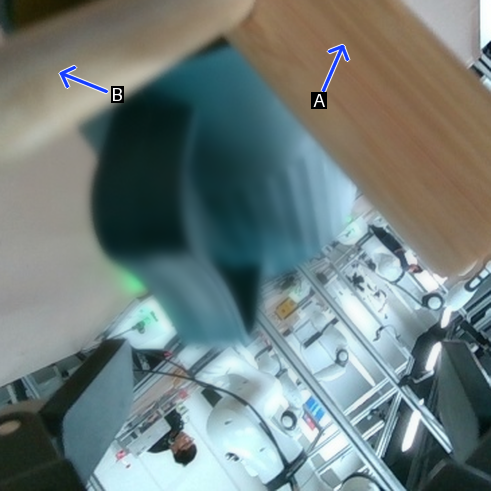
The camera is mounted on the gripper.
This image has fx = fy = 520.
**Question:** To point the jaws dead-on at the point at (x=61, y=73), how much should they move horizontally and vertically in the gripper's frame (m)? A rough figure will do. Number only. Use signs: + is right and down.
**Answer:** -0.03, -0.08

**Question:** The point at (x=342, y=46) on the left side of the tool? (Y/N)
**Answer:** N

